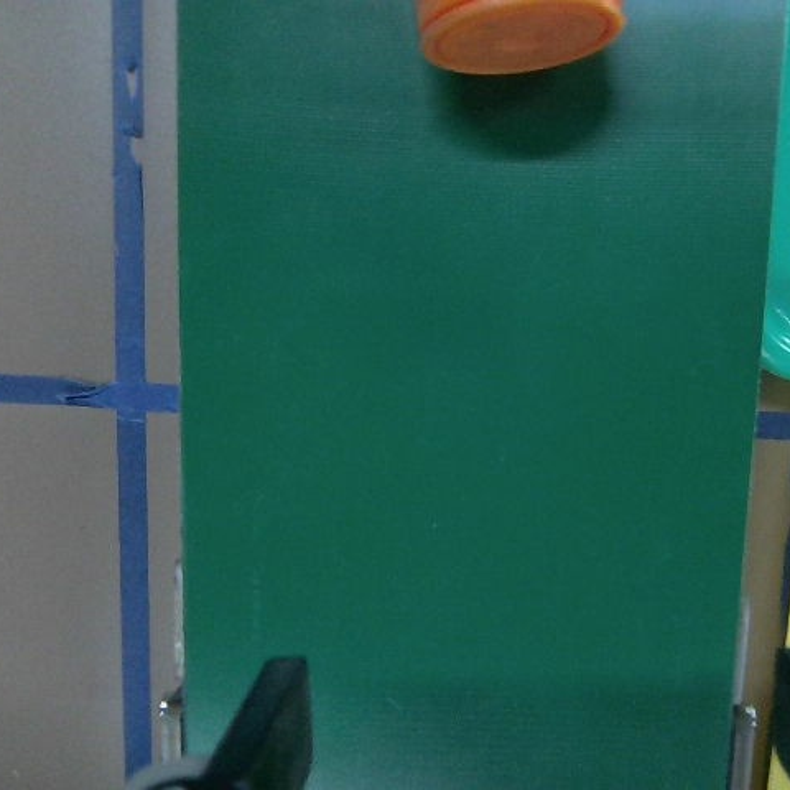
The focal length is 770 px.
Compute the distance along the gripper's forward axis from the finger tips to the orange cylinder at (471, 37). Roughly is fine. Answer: 2 centimeters
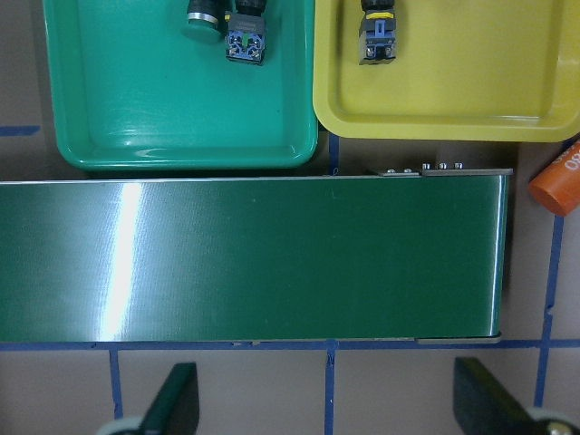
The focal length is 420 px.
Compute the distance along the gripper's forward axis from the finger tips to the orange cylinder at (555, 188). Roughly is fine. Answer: 25 centimeters
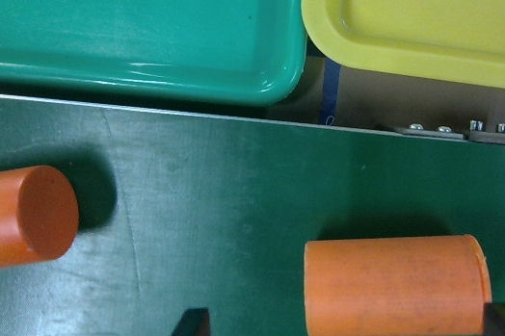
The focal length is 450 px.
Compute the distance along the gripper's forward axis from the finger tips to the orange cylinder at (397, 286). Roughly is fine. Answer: 4 centimeters
